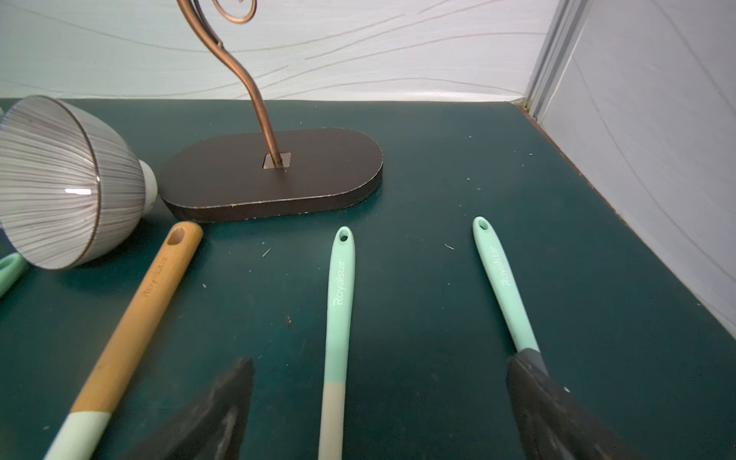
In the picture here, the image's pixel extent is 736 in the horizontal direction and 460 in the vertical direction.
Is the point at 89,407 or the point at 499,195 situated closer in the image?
the point at 89,407

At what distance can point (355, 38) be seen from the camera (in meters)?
0.395

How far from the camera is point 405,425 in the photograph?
14.4 cm

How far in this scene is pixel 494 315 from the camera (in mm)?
189

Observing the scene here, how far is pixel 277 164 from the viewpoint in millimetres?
269

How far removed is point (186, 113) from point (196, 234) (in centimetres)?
27.1

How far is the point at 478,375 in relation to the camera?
6.41 inches

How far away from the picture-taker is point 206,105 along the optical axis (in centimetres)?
40.2

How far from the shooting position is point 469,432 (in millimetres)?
144

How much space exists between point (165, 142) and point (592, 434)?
0.440 metres

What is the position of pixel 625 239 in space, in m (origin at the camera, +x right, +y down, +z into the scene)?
(0.235, 0.014, 0.244)

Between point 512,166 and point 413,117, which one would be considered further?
point 413,117

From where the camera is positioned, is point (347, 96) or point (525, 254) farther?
point (347, 96)

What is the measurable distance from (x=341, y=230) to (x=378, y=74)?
0.312 metres

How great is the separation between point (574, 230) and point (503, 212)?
65mm

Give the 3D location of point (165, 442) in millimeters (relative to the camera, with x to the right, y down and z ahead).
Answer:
(-49, 47, 59)

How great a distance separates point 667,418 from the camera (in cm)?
15.1

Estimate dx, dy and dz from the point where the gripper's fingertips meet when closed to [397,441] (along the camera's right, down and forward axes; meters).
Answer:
(0.010, 0.059, 0.044)

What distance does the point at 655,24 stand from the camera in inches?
10.82

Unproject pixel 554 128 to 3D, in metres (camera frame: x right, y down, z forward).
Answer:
(0.280, -0.140, 0.408)

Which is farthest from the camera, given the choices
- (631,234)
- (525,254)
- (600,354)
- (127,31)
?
(127,31)

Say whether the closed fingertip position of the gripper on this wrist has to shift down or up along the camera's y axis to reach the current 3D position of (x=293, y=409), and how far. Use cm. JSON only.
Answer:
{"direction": "down", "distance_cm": 4.8}

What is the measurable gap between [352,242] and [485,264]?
11.0 centimetres

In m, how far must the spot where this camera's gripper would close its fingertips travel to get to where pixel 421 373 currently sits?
0.081

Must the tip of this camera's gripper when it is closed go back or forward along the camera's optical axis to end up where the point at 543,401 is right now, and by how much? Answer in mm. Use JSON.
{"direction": "back", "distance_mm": 20}

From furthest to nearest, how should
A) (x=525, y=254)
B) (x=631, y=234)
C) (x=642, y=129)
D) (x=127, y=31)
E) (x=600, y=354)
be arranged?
(x=127, y=31), (x=642, y=129), (x=631, y=234), (x=525, y=254), (x=600, y=354)

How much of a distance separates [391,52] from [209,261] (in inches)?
14.88
